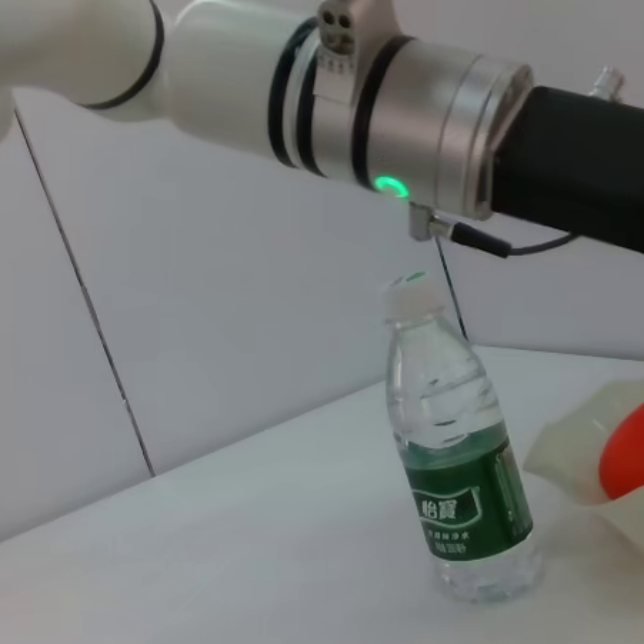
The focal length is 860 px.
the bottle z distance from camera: 445 millimeters
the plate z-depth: 513 millimeters
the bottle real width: 59 millimeters
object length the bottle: 178 millimeters
